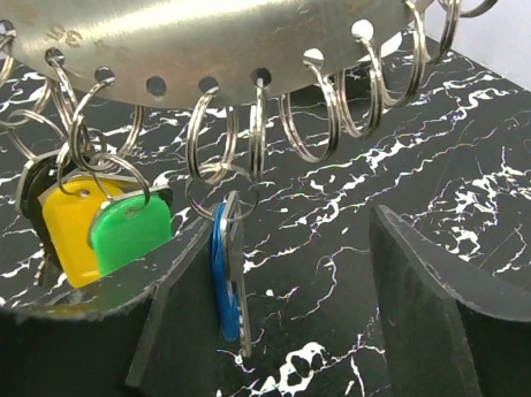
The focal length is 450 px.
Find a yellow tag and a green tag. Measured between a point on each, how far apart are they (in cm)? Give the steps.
Yellow tag: at (75, 227), depth ≈ 12.3 cm
Green tag: at (129, 227), depth ≈ 12.4 cm
Difference across the image ≈ 1.5 cm
Depth difference = 12.4 − 12.3 = 0.1 cm
Straight-line distance = √(difference across the image² + depth difference²) = √(1.5² + 0.1²) = 1.5 cm
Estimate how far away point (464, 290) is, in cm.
7.9
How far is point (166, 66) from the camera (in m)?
0.10
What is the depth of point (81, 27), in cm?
9.3
